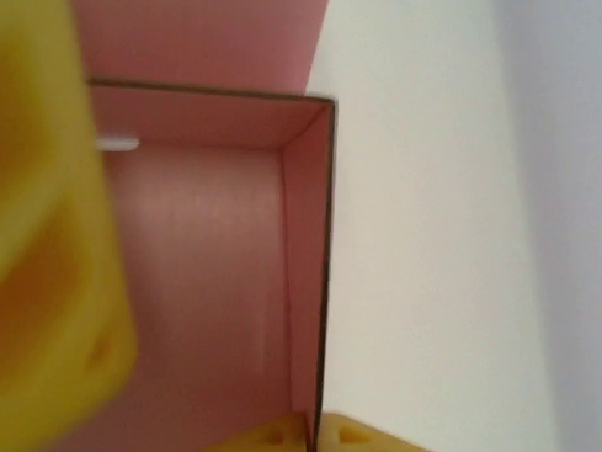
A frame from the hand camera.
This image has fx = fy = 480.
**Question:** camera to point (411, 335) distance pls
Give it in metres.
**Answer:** around 0.266 m

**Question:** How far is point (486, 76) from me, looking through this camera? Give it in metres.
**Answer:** around 0.403 m

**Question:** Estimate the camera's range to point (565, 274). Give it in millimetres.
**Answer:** around 461 mm

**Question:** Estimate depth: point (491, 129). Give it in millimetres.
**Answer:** around 398 mm

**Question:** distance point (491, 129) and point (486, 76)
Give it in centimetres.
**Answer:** around 4.5 cm

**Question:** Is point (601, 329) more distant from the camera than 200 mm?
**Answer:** yep

